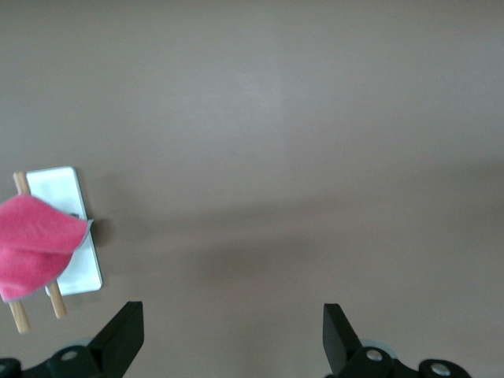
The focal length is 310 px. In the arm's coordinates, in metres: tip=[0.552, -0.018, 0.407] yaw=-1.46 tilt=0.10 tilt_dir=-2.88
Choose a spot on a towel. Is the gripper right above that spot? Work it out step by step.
Towel: pixel (41, 236)
Where the gripper would land: (245, 184)
Gap right in the image ≈ -0.309 m
Gap up in the image ≈ -0.053 m
Image right, in the arm's axes = (cos(yaw), sin(yaw)) = (cos(-1.46), sin(-1.46)) = (0.111, -0.994)
Image up, in the arm's axes = (-sin(yaw), cos(yaw)) = (0.994, 0.111)
Move = gap right · image right + gap up · image up = -0.309 · (0.111, -0.994) + (-0.053) · (0.994, 0.111) = (-0.087, 0.301) m
Target = tip + move = (0.552, -0.018) + (-0.087, 0.301) = (0.465, 0.283) m
Length of the move = √((-0.087)² + 0.301²) = 0.313 m
Lined up (within 0.02 m)? 0.313 ≥ 0.02, so no
